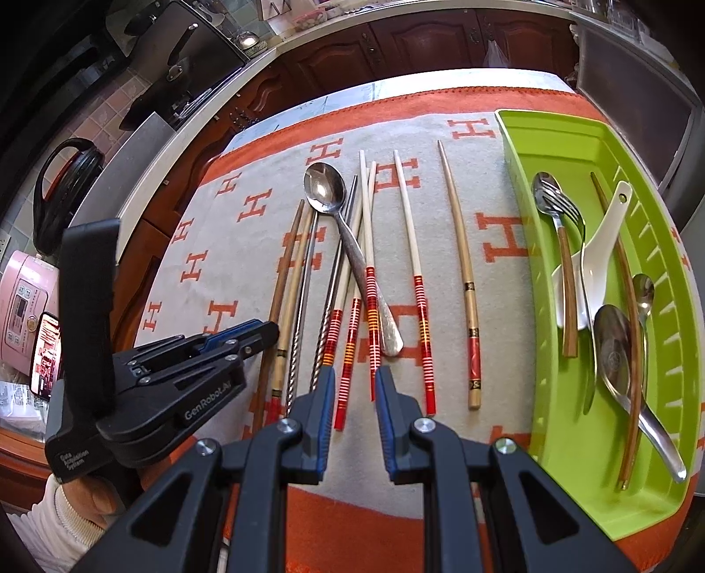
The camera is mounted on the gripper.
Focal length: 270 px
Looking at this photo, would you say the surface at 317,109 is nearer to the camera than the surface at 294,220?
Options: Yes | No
No
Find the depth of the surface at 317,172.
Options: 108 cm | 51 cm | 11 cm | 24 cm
24 cm
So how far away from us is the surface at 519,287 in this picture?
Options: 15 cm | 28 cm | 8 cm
15 cm
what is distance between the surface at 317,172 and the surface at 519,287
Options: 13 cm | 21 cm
21 cm
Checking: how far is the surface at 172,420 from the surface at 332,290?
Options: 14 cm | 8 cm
14 cm
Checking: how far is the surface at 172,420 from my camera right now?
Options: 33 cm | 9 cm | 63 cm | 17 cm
9 cm
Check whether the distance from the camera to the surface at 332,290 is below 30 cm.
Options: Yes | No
Yes
